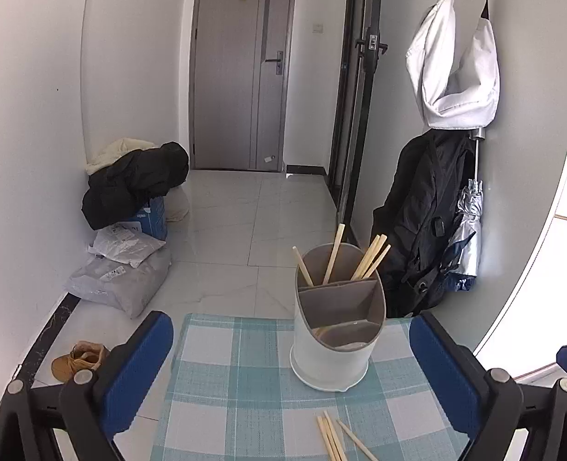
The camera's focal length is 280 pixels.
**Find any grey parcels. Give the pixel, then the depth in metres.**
column 120, row 278, 0.95 metres

